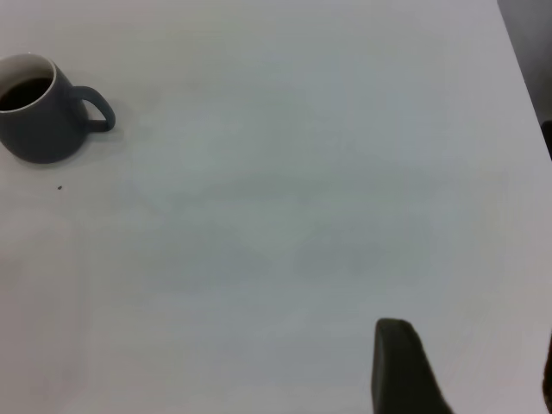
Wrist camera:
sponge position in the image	no sponge visible
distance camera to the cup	0.528 m
